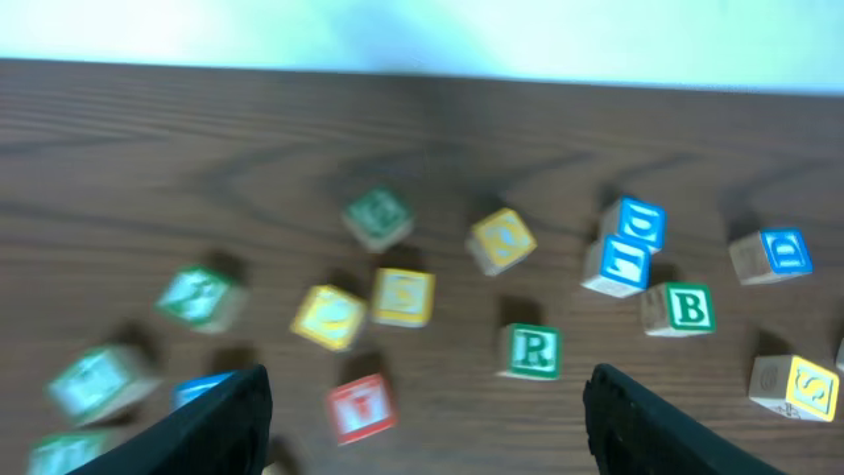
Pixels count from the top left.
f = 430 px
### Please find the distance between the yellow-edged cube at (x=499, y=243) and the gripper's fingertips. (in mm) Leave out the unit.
186

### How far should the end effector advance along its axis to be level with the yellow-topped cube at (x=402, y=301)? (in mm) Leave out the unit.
143

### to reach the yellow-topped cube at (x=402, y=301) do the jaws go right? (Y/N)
N

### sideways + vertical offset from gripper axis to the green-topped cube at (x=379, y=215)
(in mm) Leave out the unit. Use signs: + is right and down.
(-29, 36)

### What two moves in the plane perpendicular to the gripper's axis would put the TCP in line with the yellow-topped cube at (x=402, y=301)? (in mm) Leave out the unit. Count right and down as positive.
(-13, 75)

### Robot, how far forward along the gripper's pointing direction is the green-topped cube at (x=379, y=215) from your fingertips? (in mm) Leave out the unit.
181

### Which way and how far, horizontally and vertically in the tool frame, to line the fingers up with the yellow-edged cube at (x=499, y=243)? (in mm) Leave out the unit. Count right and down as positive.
(47, 51)

